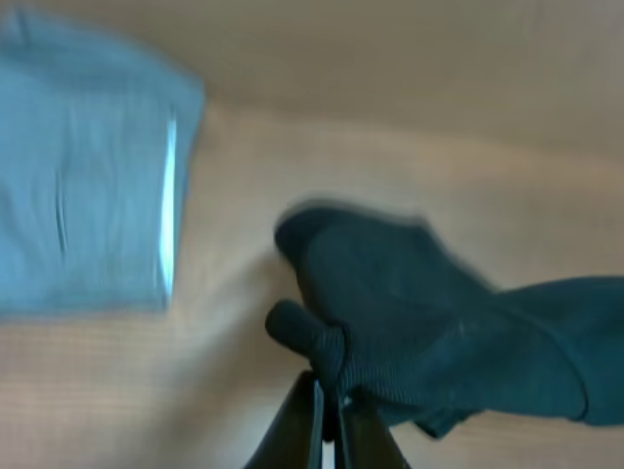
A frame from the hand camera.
So how far away from us is the point at 242,371 in this picture?
Maybe 49 centimeters.
At what distance from the camera does the point at 33,37 appear?
Somewhere near 48 centimeters.
Can you measure the point at 178,234 to the point at 590,189?
Best guess: 61 centimeters.
Let me check the distance from the point at 242,371 to the point at 191,78.
Close to 36 centimeters.
Checking: how far is the point at 227,285 from my camera right now?
Around 52 centimeters.
Work out how far the point at 191,78 is from the camera's viewpoint.
Estimated at 56 centimeters.
From where the camera sits, does the point at 53,450 lie nearer than the point at 590,189?
yes
From this vantage point, how far off is the point at 178,234?
52 centimeters, roughly.
